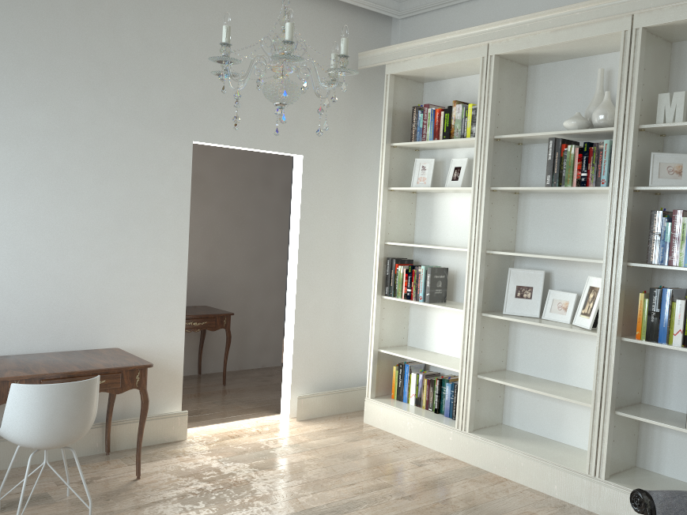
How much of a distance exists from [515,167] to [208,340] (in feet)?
11.3

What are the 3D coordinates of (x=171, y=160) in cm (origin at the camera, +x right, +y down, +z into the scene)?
(-112, -63, 460)

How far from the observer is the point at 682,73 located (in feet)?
12.7

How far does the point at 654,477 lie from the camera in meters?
3.88

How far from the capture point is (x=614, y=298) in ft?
12.4

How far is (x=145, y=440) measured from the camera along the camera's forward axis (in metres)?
4.53

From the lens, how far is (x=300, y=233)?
5299 mm

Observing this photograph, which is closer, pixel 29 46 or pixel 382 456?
pixel 29 46

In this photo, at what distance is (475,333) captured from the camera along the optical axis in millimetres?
4515

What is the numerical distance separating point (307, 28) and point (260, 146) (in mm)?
973

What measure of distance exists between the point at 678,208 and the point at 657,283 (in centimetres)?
43

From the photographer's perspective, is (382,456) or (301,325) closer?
(382,456)

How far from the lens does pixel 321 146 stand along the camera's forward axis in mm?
5357

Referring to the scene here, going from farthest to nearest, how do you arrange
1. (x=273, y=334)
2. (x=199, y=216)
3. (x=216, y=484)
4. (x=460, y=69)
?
(x=273, y=334) → (x=199, y=216) → (x=460, y=69) → (x=216, y=484)

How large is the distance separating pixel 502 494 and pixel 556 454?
17.5 inches

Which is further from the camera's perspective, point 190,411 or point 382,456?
point 190,411

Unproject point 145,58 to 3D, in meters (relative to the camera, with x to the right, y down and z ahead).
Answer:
(-1.25, -1.25, 4.44)

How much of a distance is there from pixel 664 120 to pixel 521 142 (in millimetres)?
1020

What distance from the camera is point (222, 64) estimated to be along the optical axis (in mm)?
2708

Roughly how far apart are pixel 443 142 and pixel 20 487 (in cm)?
335

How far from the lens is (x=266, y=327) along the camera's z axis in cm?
710

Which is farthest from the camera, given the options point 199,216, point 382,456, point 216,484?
point 199,216

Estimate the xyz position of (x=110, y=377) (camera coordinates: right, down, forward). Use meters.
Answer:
(-1.26, 0.65, 3.80)
